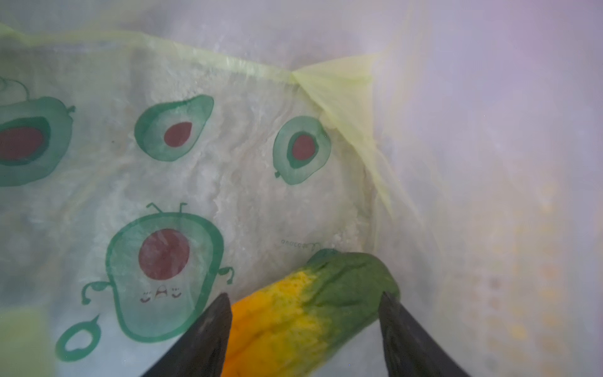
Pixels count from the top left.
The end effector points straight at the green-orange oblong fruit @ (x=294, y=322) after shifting 0.1 inches left and 1.0 inches down.
